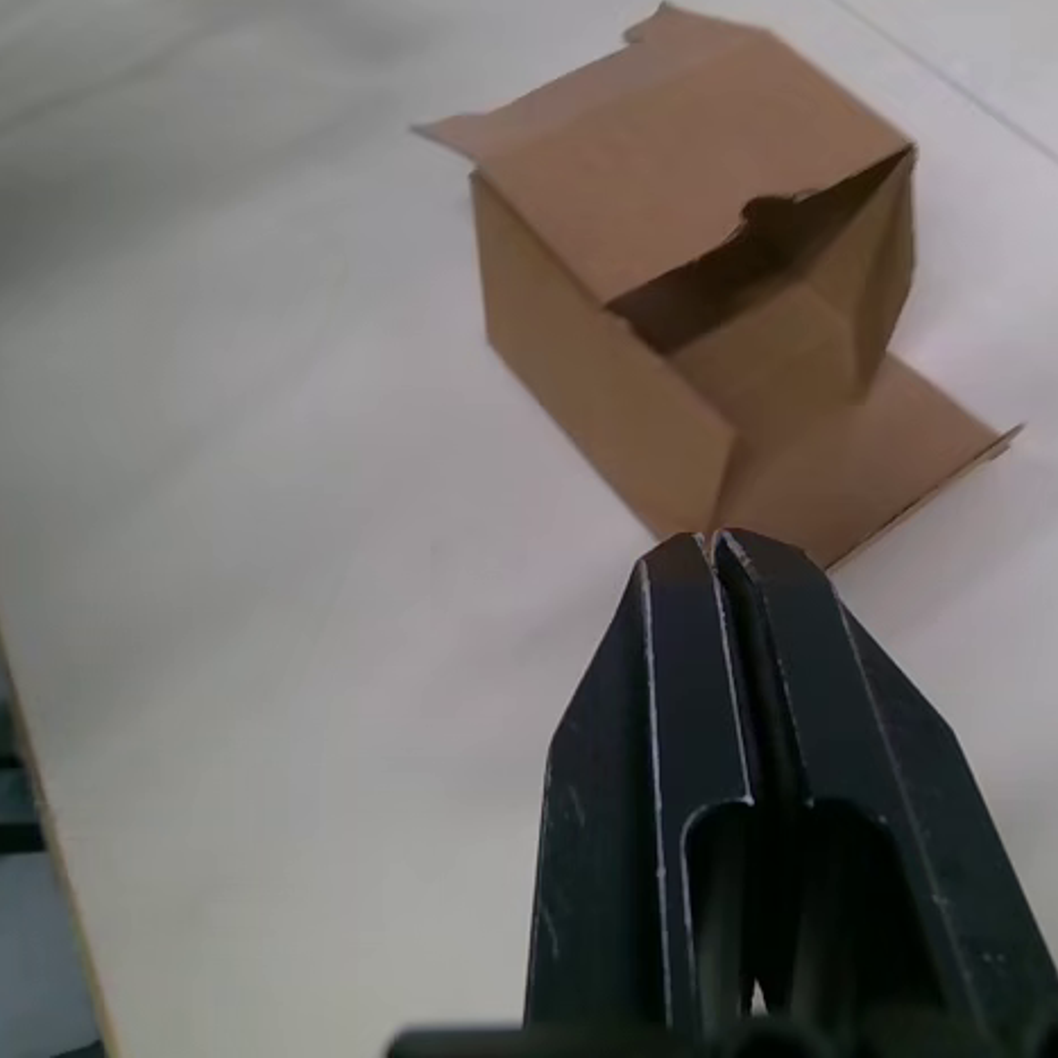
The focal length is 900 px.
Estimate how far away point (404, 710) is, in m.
0.23
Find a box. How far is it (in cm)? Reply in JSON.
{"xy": [696, 220], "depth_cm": 21.4}
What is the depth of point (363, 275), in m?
0.30
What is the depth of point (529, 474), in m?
0.26
